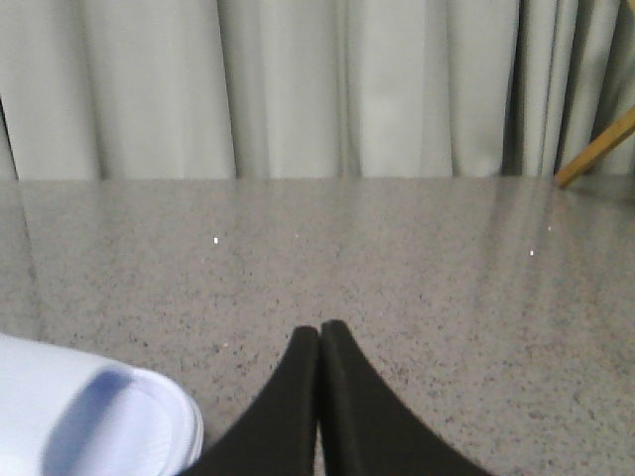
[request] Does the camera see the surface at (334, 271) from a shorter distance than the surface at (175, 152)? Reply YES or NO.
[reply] YES
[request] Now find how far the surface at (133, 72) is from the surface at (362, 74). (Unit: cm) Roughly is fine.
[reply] 27
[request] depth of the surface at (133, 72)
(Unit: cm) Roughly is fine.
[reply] 57
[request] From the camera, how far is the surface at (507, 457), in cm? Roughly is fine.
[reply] 22
